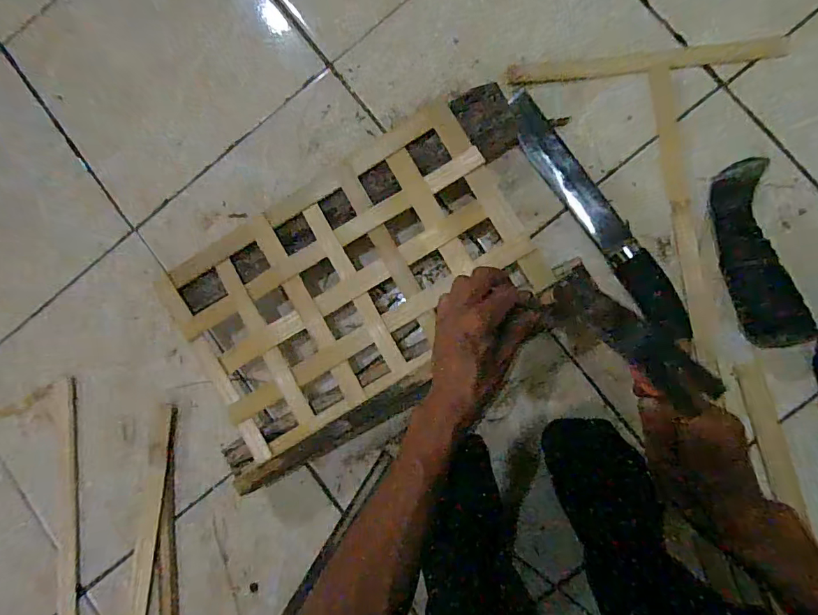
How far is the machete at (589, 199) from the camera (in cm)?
48.1
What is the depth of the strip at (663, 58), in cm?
49.1
